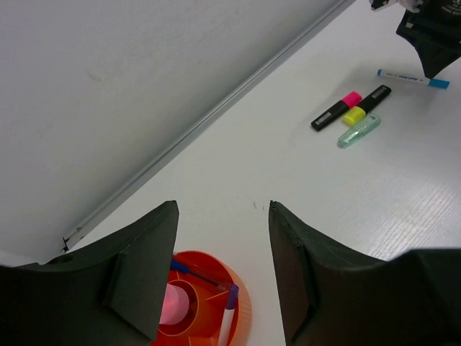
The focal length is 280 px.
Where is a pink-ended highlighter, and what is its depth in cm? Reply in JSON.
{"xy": [353, 99], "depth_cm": 53.1}
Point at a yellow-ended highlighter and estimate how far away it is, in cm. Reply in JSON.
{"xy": [367, 104], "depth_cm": 51.7}
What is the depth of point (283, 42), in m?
0.718
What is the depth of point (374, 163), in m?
0.473
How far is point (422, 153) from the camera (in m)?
0.457
